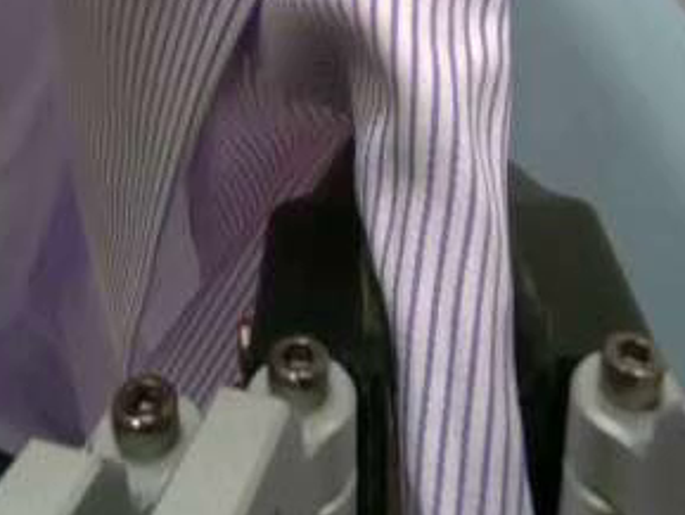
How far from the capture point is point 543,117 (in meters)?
0.66

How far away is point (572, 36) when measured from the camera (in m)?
0.64

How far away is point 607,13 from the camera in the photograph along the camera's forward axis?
0.63 meters

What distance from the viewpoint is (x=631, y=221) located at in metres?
0.61
